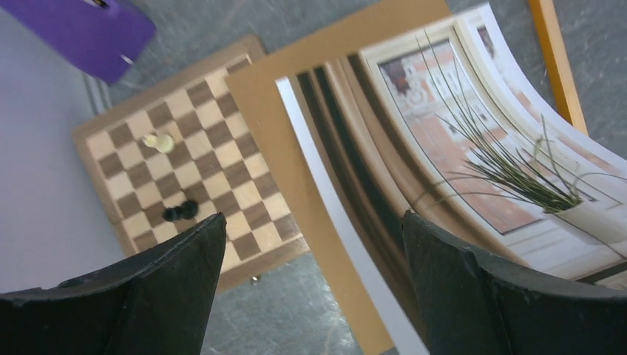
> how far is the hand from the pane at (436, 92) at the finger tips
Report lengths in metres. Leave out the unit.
0.316
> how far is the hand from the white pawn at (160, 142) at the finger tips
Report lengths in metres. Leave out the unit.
0.341
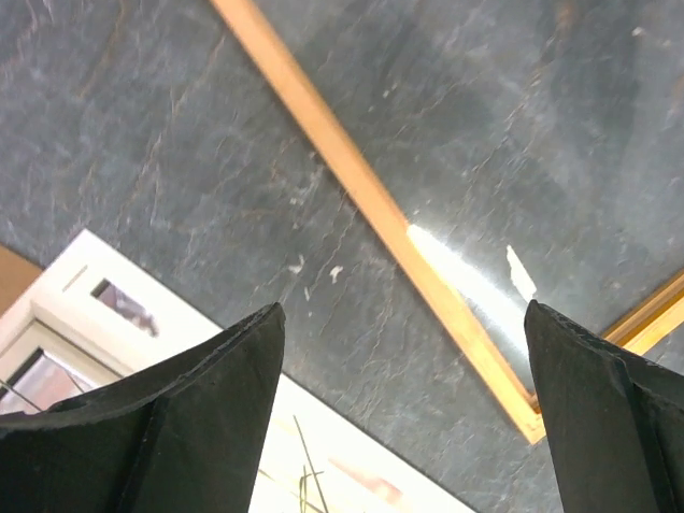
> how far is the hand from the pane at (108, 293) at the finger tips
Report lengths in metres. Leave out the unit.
0.217
